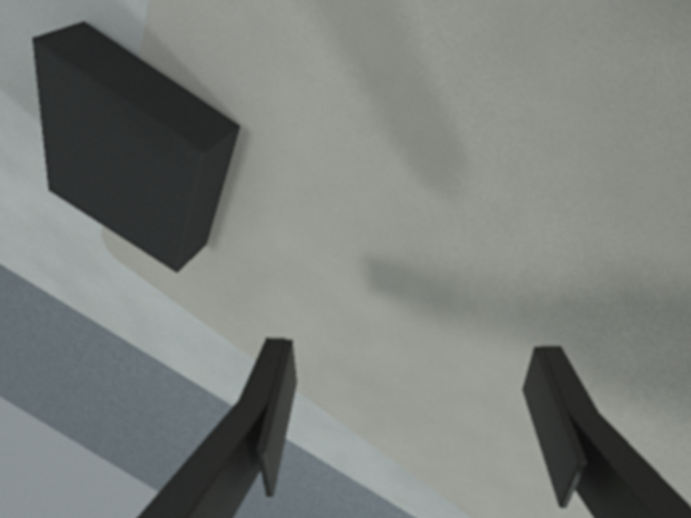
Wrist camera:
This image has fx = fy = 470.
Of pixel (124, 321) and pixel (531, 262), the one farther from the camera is pixel (124, 321).
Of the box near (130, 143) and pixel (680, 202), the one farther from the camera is the box near (130, 143).
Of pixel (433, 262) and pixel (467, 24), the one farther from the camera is pixel (433, 262).
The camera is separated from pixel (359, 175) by 15 centimetres.
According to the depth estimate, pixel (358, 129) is 14 centimetres from the camera.
